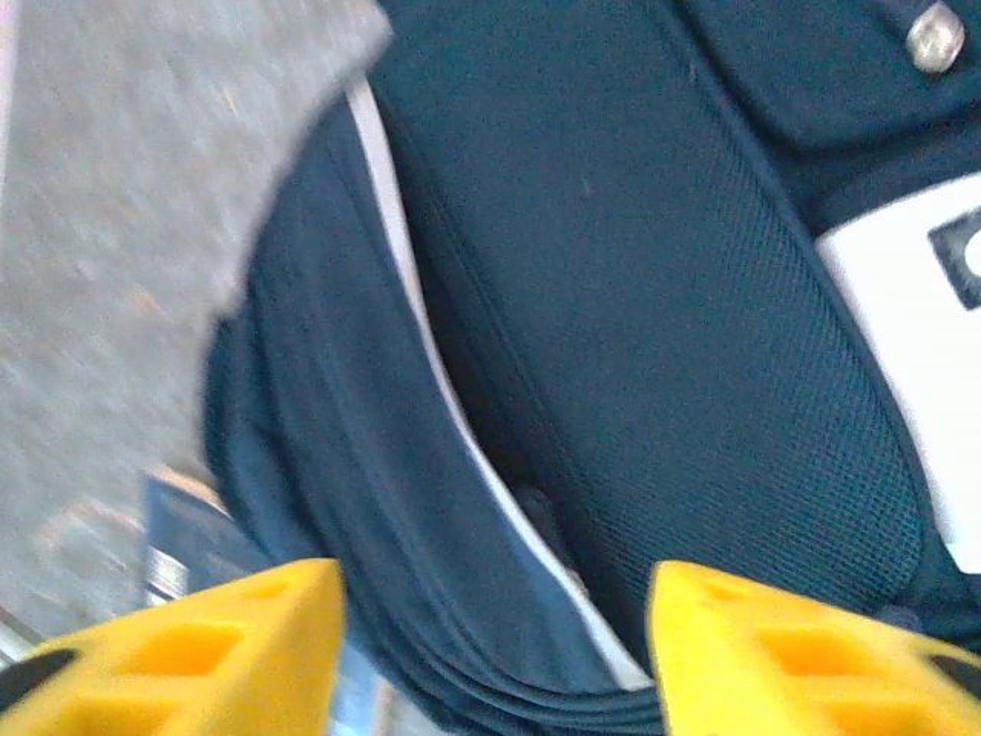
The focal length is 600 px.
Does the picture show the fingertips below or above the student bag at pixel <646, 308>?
below
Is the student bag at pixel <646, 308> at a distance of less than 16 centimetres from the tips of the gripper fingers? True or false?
true
